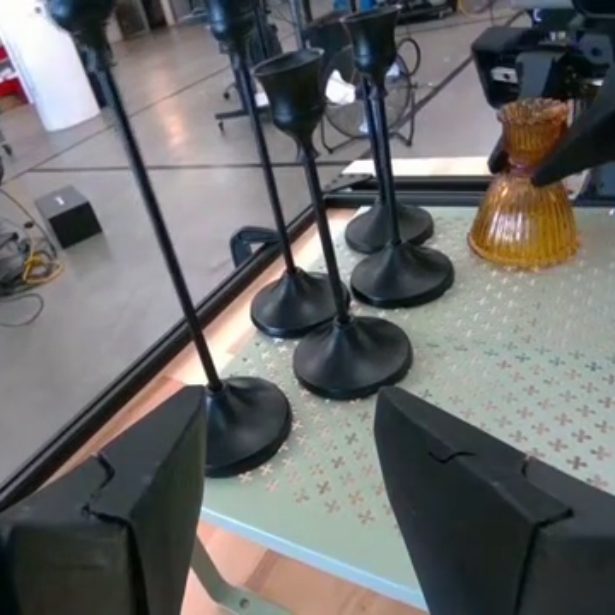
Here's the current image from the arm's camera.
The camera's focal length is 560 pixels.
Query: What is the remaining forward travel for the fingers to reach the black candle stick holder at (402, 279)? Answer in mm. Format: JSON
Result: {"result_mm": 245}
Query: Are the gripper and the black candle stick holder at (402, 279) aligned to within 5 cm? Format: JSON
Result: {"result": false}
